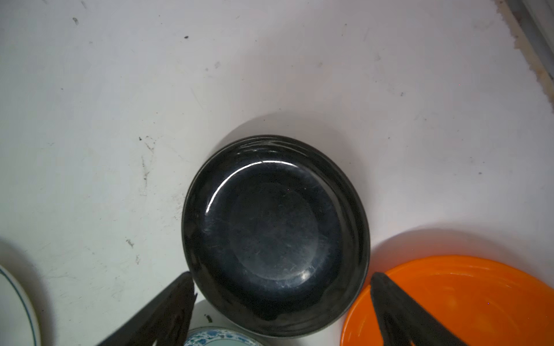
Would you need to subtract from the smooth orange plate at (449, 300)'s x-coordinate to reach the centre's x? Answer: yes
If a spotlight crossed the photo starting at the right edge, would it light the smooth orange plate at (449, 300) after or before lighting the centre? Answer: before
